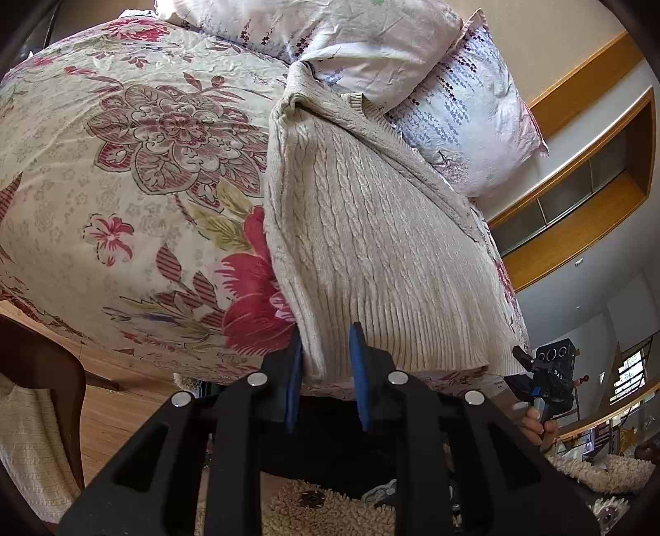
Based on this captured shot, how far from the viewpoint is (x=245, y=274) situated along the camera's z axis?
4.80 inches

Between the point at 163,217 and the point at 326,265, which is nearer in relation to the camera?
the point at 163,217

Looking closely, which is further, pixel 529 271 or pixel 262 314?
pixel 529 271

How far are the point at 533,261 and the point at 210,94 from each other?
6.684ft

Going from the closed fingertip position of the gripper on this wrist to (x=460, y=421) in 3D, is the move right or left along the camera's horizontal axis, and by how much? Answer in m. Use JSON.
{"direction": "right", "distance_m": 0.040}

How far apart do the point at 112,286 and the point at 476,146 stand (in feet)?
2.21

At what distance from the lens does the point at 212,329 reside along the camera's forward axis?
0.359ft

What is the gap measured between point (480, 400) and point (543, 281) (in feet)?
6.62

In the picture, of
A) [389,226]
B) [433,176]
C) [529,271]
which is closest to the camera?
[389,226]

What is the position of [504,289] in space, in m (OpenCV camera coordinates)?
(0.412, 0.048, 0.491)

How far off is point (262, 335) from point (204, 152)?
0.397 ft

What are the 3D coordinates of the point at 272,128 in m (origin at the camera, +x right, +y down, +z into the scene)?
(-0.046, -0.114, 0.179)

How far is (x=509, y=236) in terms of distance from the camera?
1.52 m

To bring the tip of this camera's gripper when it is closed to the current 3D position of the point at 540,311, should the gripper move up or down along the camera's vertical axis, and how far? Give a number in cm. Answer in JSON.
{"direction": "down", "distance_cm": 32.8}

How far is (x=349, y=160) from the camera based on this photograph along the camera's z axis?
0.25 metres

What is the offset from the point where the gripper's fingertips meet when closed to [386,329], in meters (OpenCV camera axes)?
(0.037, 0.004, 0.025)

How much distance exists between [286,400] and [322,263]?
0.288ft

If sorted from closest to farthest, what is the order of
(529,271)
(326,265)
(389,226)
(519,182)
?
(326,265) → (389,226) → (519,182) → (529,271)

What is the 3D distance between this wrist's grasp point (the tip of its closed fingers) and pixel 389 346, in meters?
0.05

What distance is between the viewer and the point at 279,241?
13.0 cm

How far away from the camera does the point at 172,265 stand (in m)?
0.10

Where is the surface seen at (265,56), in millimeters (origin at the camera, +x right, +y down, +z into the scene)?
(-107, -356, 302)

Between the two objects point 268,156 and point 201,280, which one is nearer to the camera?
point 201,280

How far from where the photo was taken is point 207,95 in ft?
0.55

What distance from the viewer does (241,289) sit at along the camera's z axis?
0.384 ft

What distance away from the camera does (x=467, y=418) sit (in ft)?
0.18

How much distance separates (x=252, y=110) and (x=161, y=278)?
0.18m
